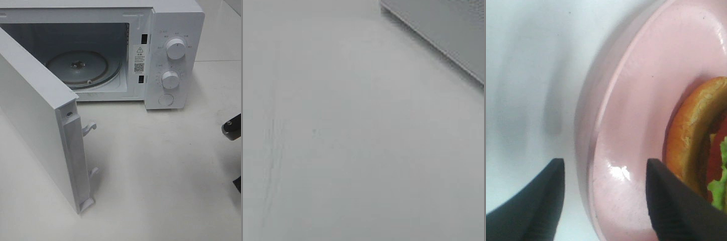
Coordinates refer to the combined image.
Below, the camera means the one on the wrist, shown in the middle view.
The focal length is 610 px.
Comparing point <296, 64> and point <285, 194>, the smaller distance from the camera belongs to point <285, 194>.
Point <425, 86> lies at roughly 0.49 m from the camera.
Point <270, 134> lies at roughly 0.46 m from the camera.
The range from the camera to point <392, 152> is 0.45 m.
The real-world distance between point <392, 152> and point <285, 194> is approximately 0.08 m.
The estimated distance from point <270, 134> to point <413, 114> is 0.11 m.
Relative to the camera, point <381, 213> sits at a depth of 0.41 m.
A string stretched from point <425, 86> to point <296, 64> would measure 0.11 m.
